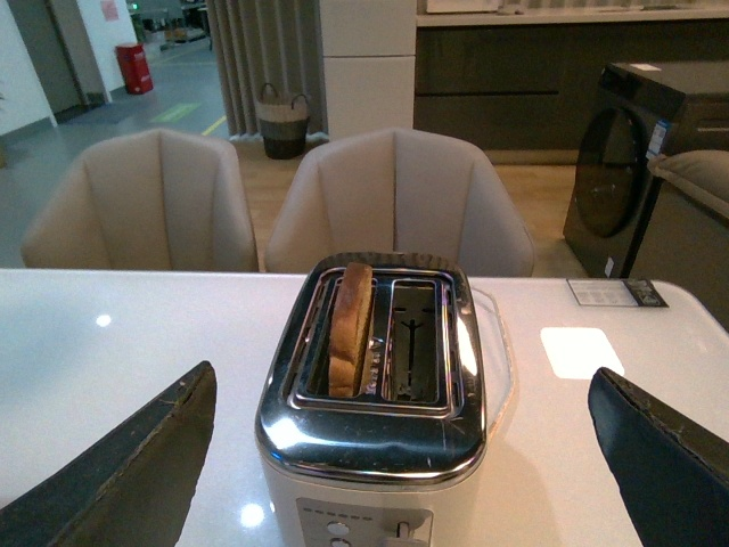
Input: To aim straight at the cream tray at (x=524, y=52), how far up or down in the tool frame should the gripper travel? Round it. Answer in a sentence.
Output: I'd need a view that shows the cream tray, and this one doesn't.
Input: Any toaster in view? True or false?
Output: true
